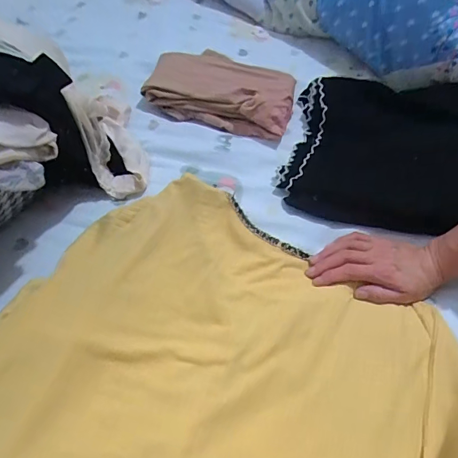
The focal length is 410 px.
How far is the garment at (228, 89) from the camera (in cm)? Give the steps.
Edge pixels: (147, 78), (292, 114)
Real span ≈ 25.1 cm
Span in the image = √((292 − 147)² + (114 − 78)²) = 149 px
Distance = focal length × real span ÷ span in the image = 410 × 25.1 ÷ 149 = 69.1 cm
